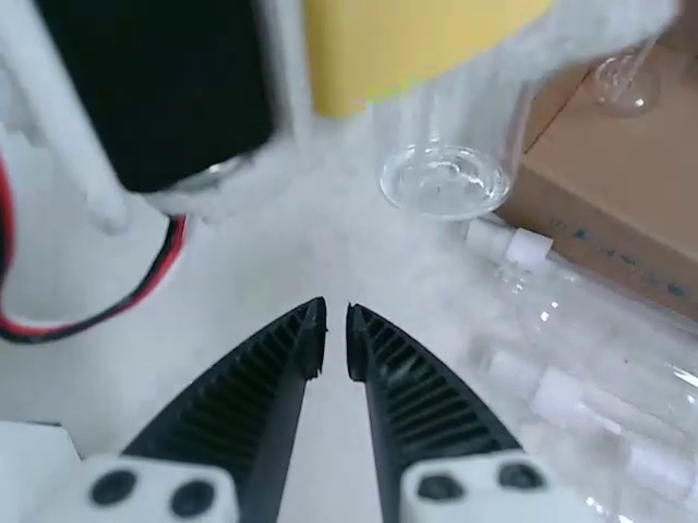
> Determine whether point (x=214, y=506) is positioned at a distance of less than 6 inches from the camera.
yes
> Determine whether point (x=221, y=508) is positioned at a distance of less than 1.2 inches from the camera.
no
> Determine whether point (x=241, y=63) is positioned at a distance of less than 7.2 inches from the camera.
yes
